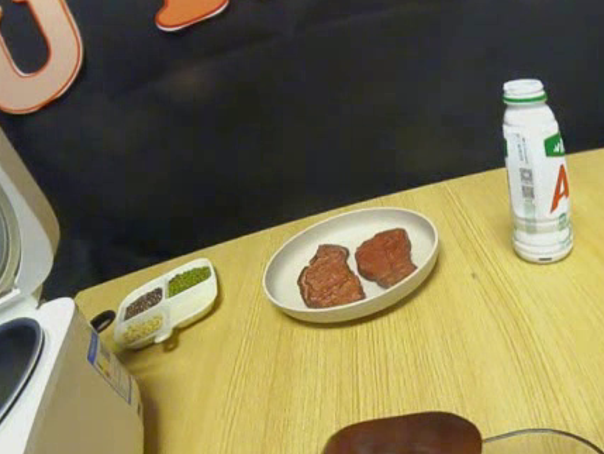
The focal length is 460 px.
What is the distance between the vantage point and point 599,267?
362mm

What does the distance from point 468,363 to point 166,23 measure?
671 mm

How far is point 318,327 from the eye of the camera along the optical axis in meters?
0.433

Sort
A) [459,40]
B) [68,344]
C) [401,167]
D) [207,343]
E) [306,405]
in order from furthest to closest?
1. [401,167]
2. [459,40]
3. [207,343]
4. [306,405]
5. [68,344]

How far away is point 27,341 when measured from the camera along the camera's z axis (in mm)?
304

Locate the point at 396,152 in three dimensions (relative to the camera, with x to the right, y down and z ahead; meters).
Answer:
(0.148, -0.139, 0.714)

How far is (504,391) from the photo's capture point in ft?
0.914

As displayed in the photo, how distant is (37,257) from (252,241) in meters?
0.394

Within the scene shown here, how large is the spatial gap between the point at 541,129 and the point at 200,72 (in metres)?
0.519

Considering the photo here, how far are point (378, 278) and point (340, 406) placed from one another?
0.168m

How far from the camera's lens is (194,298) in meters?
0.560

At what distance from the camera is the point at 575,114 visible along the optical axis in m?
0.638

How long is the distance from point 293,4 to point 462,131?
13.64 inches

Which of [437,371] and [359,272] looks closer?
[437,371]

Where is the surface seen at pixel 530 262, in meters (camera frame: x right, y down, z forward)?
(0.225, 0.034, 0.407)

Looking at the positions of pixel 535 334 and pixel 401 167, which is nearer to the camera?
pixel 535 334

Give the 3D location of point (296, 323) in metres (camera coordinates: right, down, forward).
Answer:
(-0.007, 0.112, 0.455)

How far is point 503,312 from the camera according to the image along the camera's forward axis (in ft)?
1.171

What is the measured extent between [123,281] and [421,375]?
0.591m

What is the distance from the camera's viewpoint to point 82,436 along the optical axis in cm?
24.5

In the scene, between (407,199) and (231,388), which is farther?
(407,199)

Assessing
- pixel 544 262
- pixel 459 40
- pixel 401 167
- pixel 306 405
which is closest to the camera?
pixel 306 405

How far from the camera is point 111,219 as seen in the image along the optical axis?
0.826 meters
